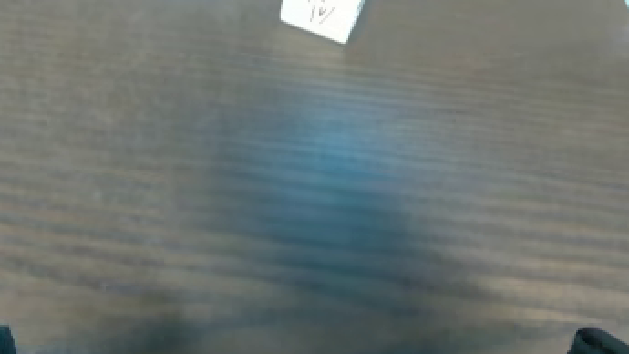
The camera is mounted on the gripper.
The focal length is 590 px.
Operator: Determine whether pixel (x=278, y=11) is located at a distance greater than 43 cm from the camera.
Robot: no
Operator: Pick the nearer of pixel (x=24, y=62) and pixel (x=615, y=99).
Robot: The nearer one is pixel (x=24, y=62).
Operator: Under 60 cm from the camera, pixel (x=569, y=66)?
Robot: yes
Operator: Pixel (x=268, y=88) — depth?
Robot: Looks like 23.3 cm.
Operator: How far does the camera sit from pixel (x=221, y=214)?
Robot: It's roughly 20.5 cm from the lens.
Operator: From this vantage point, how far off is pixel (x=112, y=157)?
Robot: Close to 20.7 cm.
